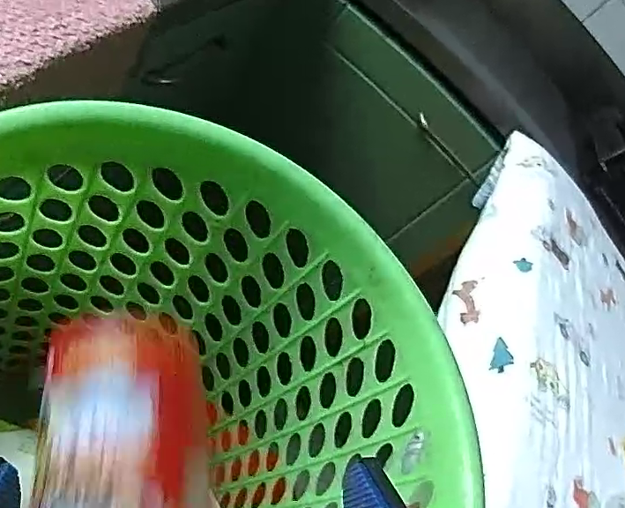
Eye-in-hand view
point (444,320) range from camera - 40.0cm
camera range to point (405,214) - 76.6cm
point (19,73) z-depth - 21.4cm
depth to point (279,48) - 67.7cm
deeper of point (316,371) and point (77,138) - point (316,371)
measured distance point (279,48) to point (442,339) - 53.3cm
estimated depth of point (442,339) - 25.0cm
